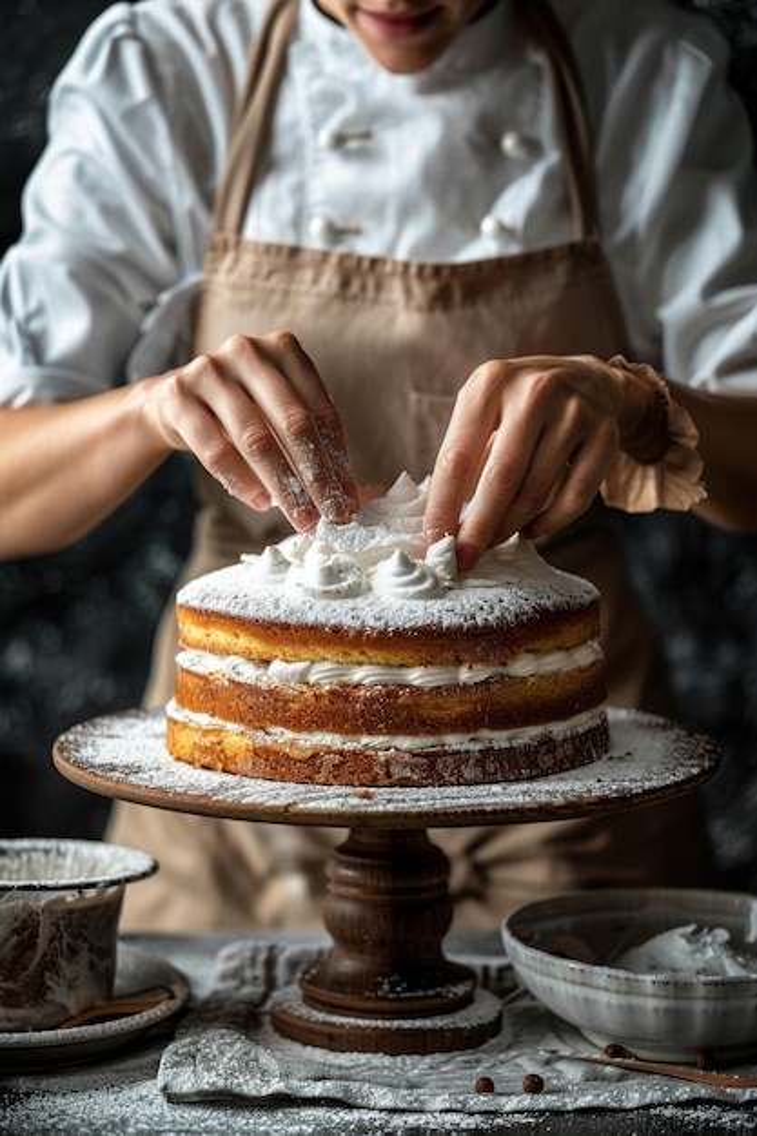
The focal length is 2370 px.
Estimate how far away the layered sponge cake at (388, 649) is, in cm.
109.2
